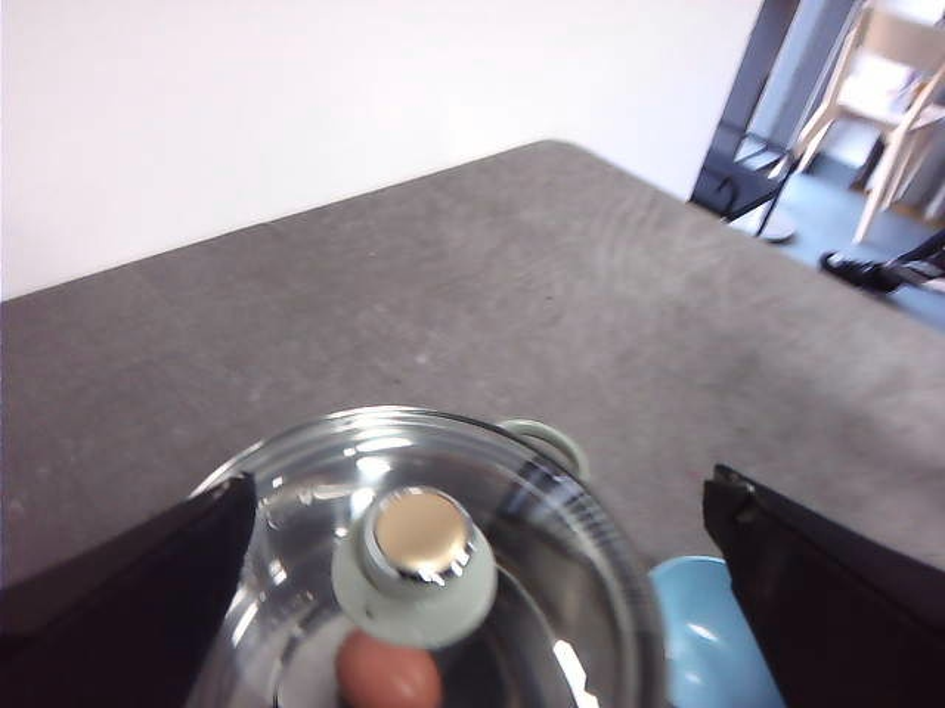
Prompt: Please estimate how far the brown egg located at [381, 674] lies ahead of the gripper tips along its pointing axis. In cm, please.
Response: 15.4 cm

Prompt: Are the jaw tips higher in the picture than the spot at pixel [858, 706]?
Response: Yes

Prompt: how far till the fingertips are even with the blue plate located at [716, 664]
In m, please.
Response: 0.228 m

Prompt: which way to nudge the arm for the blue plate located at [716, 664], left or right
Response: Right

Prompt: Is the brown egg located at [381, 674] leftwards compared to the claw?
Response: Yes

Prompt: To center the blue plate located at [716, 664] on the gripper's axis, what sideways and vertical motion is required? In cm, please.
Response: 15.3 cm right; 27.3 cm down

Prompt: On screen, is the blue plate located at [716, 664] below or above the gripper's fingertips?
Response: Below

